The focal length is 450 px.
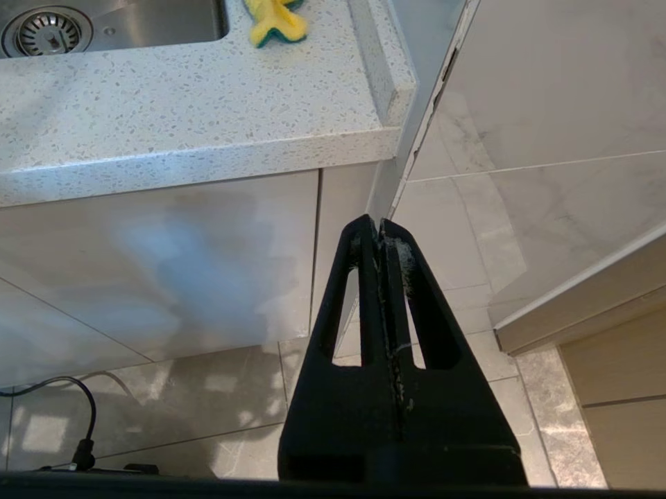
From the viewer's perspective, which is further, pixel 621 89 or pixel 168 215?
pixel 168 215

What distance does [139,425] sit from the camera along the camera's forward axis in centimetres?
94.0

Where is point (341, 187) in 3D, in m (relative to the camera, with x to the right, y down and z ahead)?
(0.007, -0.053, 0.385)

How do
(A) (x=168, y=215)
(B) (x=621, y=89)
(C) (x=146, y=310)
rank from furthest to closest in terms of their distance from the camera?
(C) (x=146, y=310) → (A) (x=168, y=215) → (B) (x=621, y=89)

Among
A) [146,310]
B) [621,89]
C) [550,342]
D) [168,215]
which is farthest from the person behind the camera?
[550,342]

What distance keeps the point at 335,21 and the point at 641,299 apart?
1.764 feet

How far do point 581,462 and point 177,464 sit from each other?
80.1 centimetres

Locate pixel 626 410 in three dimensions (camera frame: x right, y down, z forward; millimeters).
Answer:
(515, 284, 788)

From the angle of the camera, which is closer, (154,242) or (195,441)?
(154,242)

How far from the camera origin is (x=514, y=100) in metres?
0.27

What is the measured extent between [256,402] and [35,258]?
61.7 cm

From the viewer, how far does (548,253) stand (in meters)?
0.54

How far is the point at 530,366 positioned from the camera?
0.92 m

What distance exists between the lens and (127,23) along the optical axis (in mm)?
615

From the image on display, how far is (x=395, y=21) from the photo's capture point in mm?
273

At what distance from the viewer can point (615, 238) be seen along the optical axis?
524 millimetres

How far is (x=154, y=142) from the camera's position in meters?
0.28

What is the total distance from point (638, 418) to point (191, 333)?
0.79m

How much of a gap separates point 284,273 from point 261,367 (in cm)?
45.4

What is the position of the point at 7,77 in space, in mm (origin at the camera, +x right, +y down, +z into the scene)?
(-217, -114, 300)

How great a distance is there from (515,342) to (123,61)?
801mm

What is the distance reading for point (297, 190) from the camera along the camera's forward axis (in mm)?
380

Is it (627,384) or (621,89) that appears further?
(627,384)
